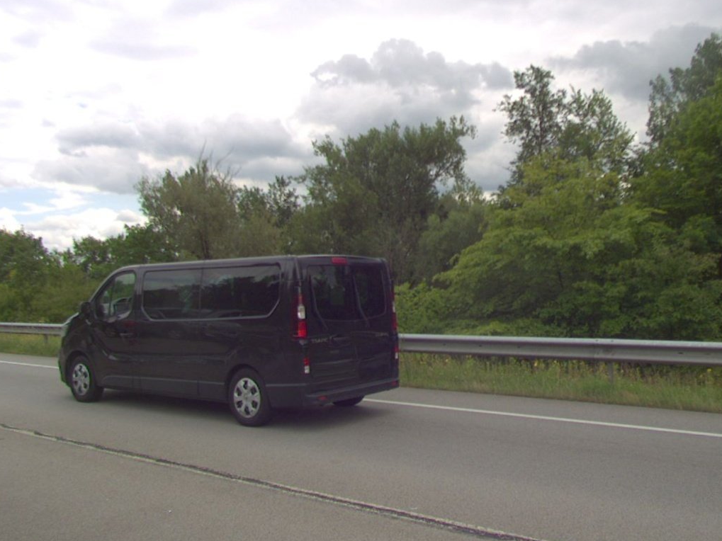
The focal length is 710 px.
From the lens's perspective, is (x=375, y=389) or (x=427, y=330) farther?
(x=427, y=330)

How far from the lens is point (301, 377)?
7415mm

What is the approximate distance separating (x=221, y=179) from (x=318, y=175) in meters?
31.9

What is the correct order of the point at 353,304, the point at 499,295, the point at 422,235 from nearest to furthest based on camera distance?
the point at 353,304
the point at 499,295
the point at 422,235

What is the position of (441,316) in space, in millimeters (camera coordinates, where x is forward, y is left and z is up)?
(8139, -938, -526)

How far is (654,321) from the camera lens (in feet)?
42.5

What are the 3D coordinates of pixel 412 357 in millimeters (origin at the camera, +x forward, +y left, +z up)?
(7455, -550, -905)

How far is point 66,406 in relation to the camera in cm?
1001

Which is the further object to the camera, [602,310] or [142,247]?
[142,247]

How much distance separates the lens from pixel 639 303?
16.0 meters

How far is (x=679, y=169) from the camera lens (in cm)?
1834

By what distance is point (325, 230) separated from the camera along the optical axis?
61.9m

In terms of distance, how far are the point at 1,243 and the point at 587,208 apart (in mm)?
51546

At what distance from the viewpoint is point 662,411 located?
832cm

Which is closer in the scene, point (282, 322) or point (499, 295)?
point (282, 322)

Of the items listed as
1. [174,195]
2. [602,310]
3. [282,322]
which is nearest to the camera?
[282,322]

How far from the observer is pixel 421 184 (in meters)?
72.6

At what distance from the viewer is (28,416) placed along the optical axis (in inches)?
364

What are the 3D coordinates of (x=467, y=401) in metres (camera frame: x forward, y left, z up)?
(9.68, -1.48, -1.75)

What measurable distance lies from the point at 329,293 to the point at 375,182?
233 ft

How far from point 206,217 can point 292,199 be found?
29.6 metres

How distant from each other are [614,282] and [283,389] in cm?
1075

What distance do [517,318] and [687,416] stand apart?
8157 millimetres
